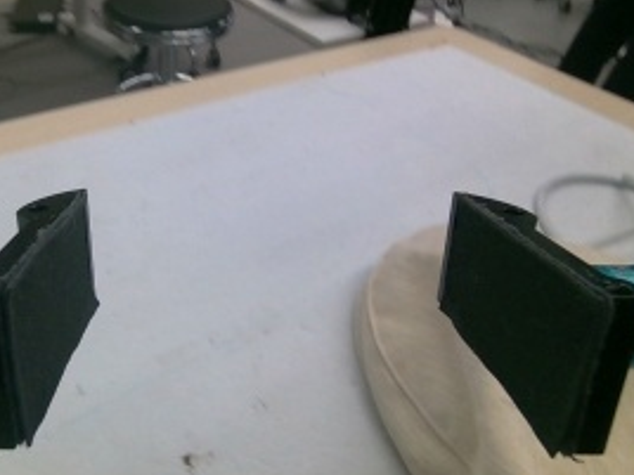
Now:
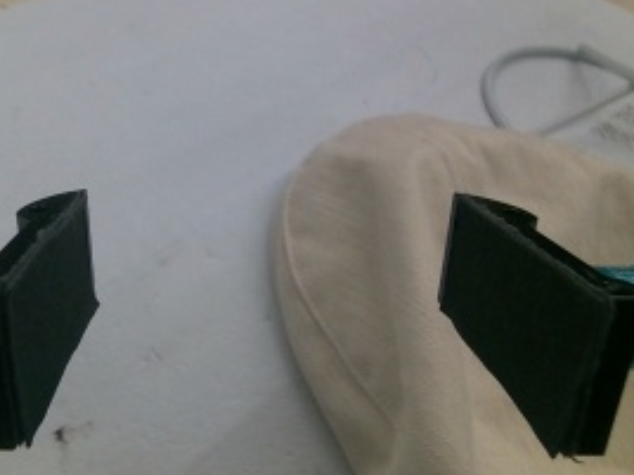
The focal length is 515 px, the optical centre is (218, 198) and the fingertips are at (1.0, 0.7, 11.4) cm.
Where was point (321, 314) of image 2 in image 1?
[403, 378]
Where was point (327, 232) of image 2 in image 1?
[405, 312]
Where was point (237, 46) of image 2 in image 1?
[318, 162]
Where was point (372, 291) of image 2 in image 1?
[446, 360]
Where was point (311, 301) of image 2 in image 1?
[393, 367]
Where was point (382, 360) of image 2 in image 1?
[457, 414]
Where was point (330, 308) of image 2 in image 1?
[410, 373]
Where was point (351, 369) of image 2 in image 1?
[430, 423]
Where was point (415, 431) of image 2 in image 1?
[489, 468]
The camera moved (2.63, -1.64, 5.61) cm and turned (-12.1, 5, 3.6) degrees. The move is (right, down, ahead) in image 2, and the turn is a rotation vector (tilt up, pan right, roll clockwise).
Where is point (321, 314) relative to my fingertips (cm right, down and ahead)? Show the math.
Match in image 1: (403, 378)
Lens distortion: small
With the camera's turn undone = (403, 378) rotated by (12.1, -5, -3.6) degrees = (353, 250)
Disparity in y = 250 − 314 = -64 px
Pixels from centre = 250 − 198 = 52 px
Depth = (focal length × move down − pixels from centre × move ahead) ÷ disparity = (515 × (-1.64) − 52 × 5.61) ÷ (-64) = (-844.6 − 291.72) ÷ (-64) = -1136.32 ÷ (-64) = 17.8 cm
Right of the camera = (x − centre x) × depth ÷ focal length = (321 − 218) × 17.8 ÷ 515 = 3.6 cm
Down from the camera = (y − centre y) × depth ÷ focal length = (314 − 198) × 17.8 ÷ 515 = 4.0 cm
From the fingertips = (right, down, depth) − fingertips = (3.6, 4.0, 17.8) − (1.0, 0.7, 11.4) = (2.6, 3.3, 6.4) cm
Is that point where the fingertips would close? no
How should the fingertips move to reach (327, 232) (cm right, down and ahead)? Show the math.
Match in image 1: (405, 312)
Lens distortion: small
With the camera's turn undone = (405, 312) rotated by (12.1, -5, -3.6) degrees = (355, 190)
Disparity in y = 190 − 232 = -42 px
Pixels from centre = 190 − 198 = -8 px
Depth = (focal length × move down − pixels from centre × move ahead) ÷ disparity = (515 × (-1.64) − (-8) × 5.61) ÷ (-42) = (-844.6 − (-44.88)) ÷ (-42) = -799.72 ÷ (-42) = 19.0 cm
Right of the camera = (x − centre x) × depth ÷ focal length = (327 − 218) × 19.0 ÷ 515 = 4.0 cm
Down from the camera = (y − centre y) × depth ÷ focal length = (232 − 198) × 19.0 ÷ 515 = 1.3 cm
From the fingertips = (right, down, depth) − fingertips = (4.0, 1.3, 19.0) − (1.0, 0.7, 11.4) = (3.0, 0.6, 7.6) cm
Is that point where the fingertips would close? no
